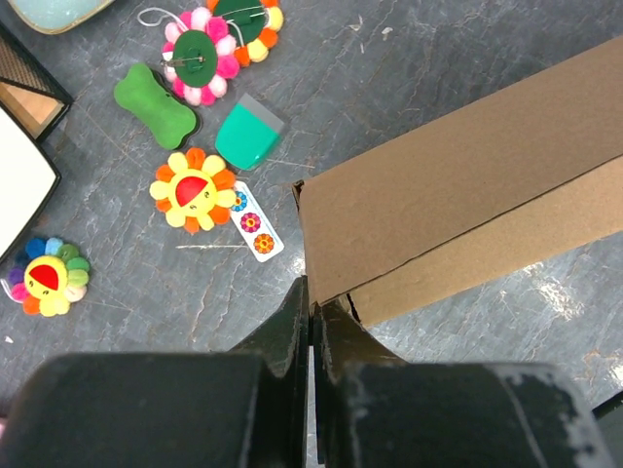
If this photo were placed immediately to the left of another photo, would the flower toy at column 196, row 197 be closer to the join than to this photo's outer edge? Answer: No
With columns numbered from the right edge, is the column shift that would bring the flower toy to the centre negative or positive? Answer: Negative
